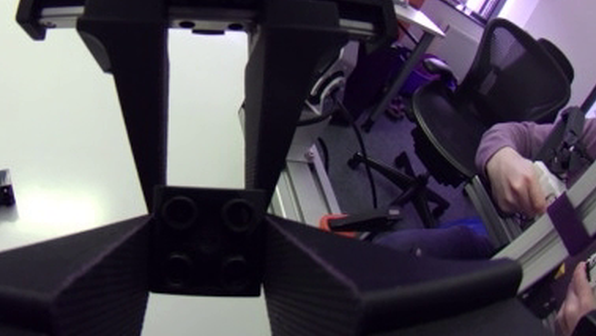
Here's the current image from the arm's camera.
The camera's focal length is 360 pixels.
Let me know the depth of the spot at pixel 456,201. about 202.5 cm
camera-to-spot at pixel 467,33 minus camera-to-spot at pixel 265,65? about 274.5 cm
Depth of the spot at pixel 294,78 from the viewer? about 12.0 cm
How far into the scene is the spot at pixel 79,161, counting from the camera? about 32.5 cm
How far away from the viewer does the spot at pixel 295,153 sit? about 42.6 cm
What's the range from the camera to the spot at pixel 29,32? about 10.7 cm
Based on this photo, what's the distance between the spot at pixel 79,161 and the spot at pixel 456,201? about 209.2 cm
